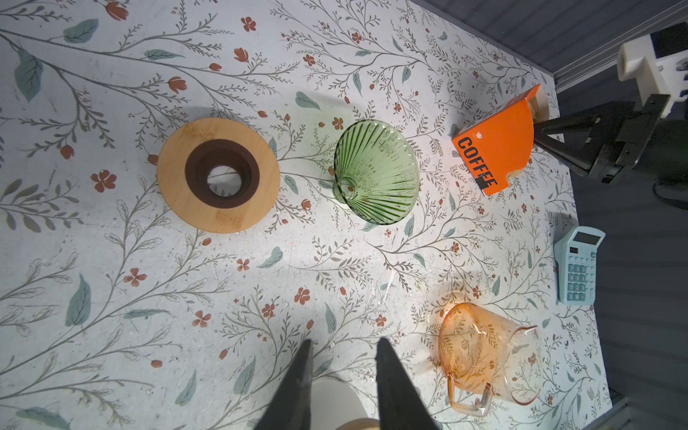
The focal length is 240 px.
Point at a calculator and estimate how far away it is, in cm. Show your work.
Position in the image: (577, 247)
Edges: (569, 305), (582, 226)
Apparent size = sqrt((582 - 569)^2 + (305 - 226)^2) = 80 px
Physical size: about 14.7 cm
Distance from the camera = focal length * physical size / apparent size = 240 * 14.7 / 80 = 44.1 cm
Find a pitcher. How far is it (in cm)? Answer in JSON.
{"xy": [491, 359], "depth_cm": 28.6}
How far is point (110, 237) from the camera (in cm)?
19.8
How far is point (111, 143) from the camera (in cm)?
20.7
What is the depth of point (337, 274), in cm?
28.1
